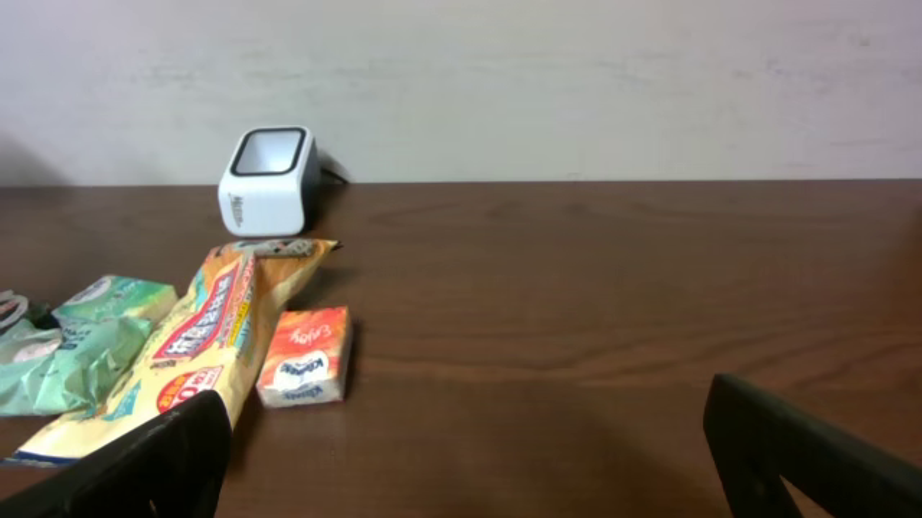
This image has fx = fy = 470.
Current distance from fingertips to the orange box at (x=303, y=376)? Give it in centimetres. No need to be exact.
It's 22 cm.
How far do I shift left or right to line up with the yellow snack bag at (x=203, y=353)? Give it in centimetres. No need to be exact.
For the yellow snack bag: 16 cm to the left.
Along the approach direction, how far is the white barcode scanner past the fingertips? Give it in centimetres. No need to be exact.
About 40 cm along the axis.
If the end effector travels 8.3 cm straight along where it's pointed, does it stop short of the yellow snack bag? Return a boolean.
true
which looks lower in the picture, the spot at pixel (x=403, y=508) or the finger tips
The spot at pixel (x=403, y=508) is lower in the picture.
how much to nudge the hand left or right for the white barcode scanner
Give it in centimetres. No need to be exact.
Should be 20 cm to the left.
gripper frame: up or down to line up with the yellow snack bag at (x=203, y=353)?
To aim directly at the yellow snack bag at (x=203, y=353), the end effector must shift, in its own frame, down.
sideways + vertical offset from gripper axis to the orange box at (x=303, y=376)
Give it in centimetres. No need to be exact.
In the gripper's own frame, pointing the fingers straight at the orange box at (x=303, y=376) calls for a shift of 10 cm to the left and 12 cm down.
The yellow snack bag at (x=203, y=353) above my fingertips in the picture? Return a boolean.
True.
